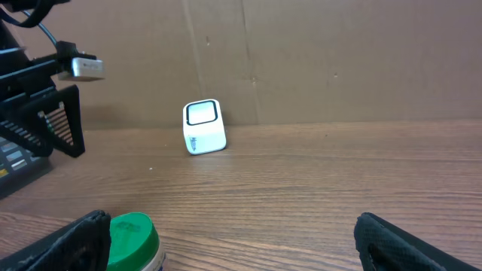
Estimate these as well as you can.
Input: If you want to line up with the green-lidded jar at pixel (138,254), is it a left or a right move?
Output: My answer: left.
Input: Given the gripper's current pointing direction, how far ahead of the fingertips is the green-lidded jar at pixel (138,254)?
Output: Approximately 8.5 centimeters.
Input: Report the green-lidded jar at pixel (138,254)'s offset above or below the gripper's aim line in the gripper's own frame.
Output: Move 12.3 centimeters down.
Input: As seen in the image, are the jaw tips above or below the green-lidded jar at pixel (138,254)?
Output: The jaw tips appear above the green-lidded jar at pixel (138,254) in the image.
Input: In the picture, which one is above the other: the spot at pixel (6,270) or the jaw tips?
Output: In the picture, the jaw tips are above the spot at pixel (6,270).
